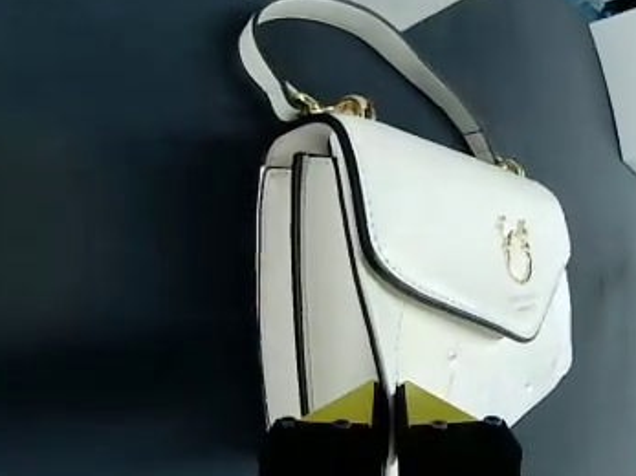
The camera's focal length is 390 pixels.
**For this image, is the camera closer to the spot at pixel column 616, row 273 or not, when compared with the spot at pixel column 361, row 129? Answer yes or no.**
No

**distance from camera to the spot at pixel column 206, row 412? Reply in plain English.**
The spot at pixel column 206, row 412 lies at roughly 15.0 centimetres from the camera.

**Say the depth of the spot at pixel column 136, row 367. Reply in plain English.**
The spot at pixel column 136, row 367 has a depth from the camera of 13.7 centimetres.

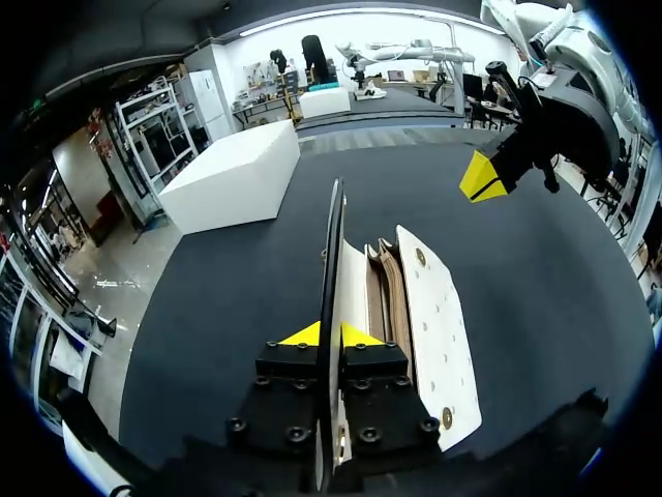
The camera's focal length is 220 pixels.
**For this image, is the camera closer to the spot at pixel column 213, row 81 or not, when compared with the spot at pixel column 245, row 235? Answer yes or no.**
No

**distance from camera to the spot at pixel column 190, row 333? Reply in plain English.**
The spot at pixel column 190, row 333 lies at roughly 30.6 centimetres from the camera.

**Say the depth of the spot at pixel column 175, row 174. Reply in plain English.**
The spot at pixel column 175, row 174 has a depth from the camera of 269.1 centimetres.

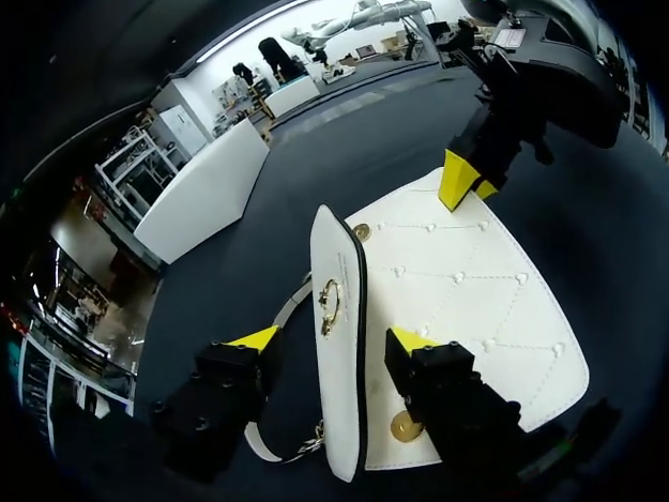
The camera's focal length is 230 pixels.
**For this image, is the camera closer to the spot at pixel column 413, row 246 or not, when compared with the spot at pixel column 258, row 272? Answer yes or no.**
Yes

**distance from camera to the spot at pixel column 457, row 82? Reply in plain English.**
The spot at pixel column 457, row 82 lies at roughly 47.4 centimetres from the camera.

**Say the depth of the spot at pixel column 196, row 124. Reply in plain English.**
The spot at pixel column 196, row 124 has a depth from the camera of 389.9 centimetres.

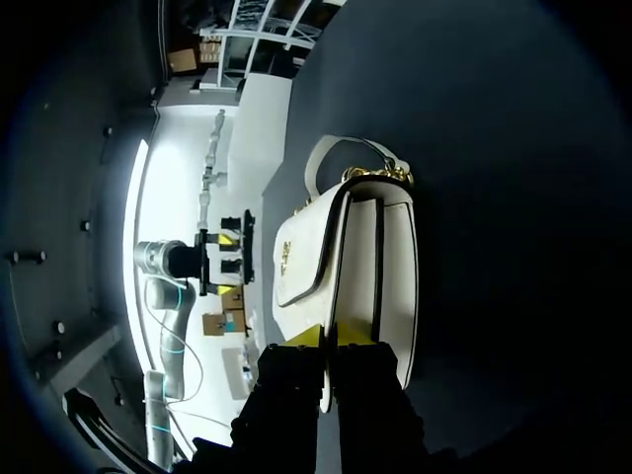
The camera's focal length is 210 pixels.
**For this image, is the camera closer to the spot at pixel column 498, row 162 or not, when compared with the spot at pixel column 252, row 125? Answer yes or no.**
Yes

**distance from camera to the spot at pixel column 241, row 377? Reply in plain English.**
The spot at pixel column 241, row 377 lies at roughly 257.9 centimetres from the camera.

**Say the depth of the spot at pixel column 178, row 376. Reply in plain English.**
The spot at pixel column 178, row 376 has a depth from the camera of 47.7 centimetres.

